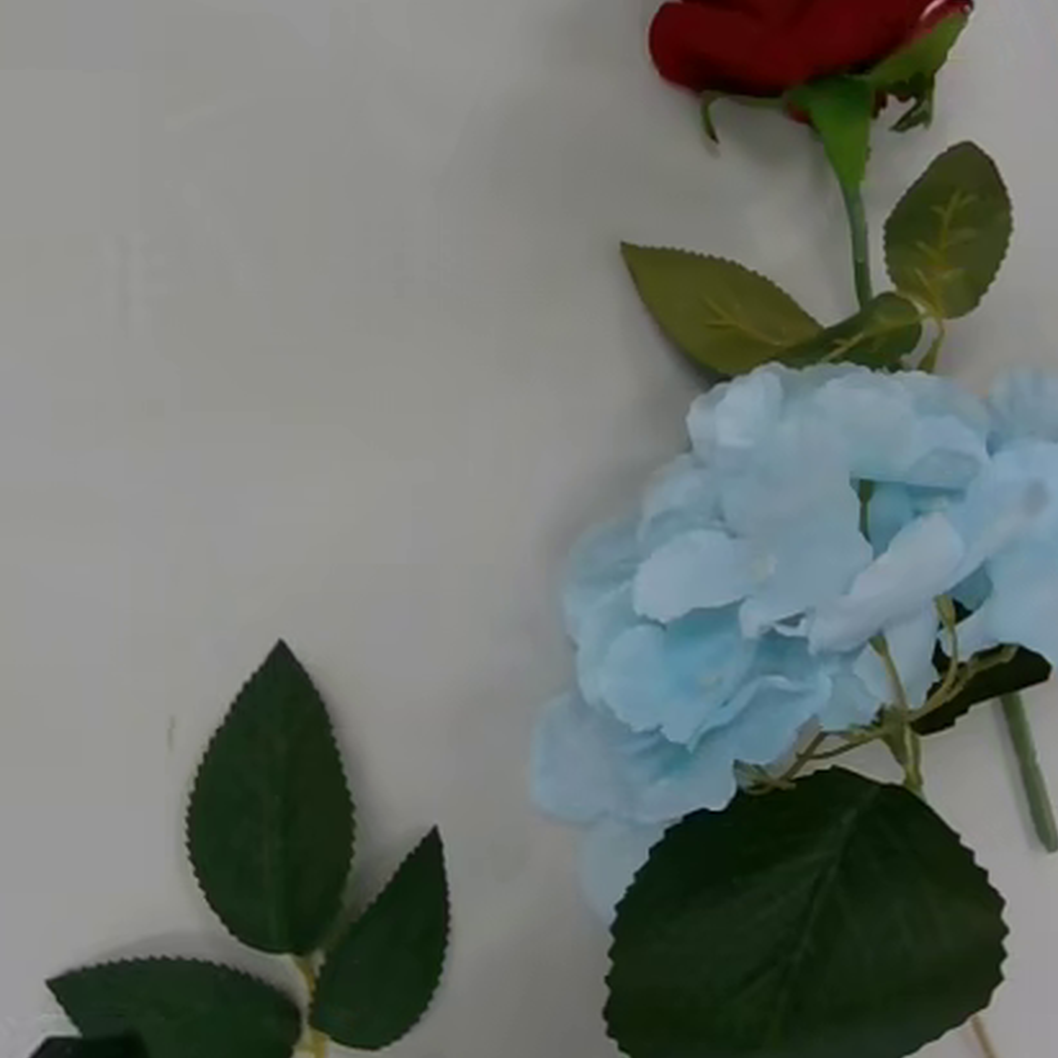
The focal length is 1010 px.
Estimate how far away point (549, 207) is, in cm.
27.7
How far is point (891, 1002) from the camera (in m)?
0.224
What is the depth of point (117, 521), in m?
0.245
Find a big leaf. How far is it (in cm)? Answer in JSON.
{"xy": [758, 961], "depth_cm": 22.9}
